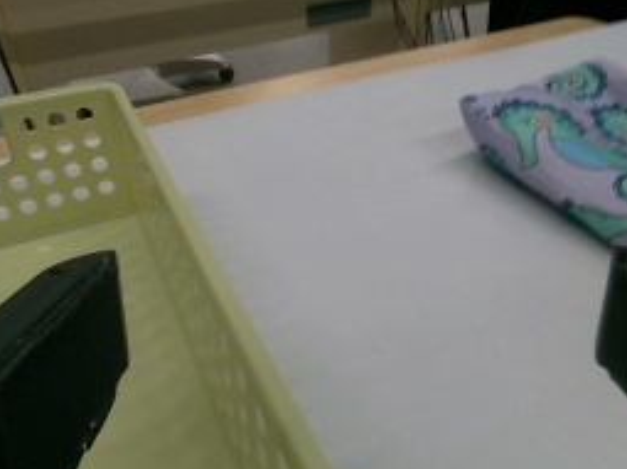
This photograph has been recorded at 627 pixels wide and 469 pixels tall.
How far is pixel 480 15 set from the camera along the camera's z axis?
1901mm

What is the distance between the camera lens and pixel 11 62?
1.250 metres

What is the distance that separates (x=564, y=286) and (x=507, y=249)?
0.121 ft

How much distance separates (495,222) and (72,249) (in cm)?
24.9

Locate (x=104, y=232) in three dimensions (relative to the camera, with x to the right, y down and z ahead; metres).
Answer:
(-0.126, -0.001, 0.319)

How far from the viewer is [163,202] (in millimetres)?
212

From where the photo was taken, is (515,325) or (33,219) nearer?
(515,325)

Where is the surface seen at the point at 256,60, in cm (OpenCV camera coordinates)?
(-24.0, -73.6, 225.5)

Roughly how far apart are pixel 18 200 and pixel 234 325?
8.58 inches

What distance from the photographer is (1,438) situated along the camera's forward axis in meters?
0.060

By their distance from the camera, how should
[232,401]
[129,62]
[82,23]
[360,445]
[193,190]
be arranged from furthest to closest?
[129,62] → [82,23] → [193,190] → [360,445] → [232,401]

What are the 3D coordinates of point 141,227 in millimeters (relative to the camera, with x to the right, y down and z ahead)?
(-104, -4, 321)

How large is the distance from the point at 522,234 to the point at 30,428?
0.290 metres

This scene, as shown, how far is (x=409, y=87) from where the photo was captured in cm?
48.6

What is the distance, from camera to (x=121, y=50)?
4.445 ft

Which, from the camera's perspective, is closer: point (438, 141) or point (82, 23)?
point (438, 141)

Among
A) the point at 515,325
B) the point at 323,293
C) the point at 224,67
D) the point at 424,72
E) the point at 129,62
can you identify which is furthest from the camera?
the point at 224,67

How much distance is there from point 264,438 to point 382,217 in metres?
0.205

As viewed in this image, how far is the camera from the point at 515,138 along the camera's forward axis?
32.9 cm

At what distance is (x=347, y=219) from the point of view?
326 mm

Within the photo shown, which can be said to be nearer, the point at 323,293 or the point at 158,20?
the point at 323,293

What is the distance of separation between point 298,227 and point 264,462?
0.613 ft

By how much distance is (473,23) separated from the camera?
1894 mm
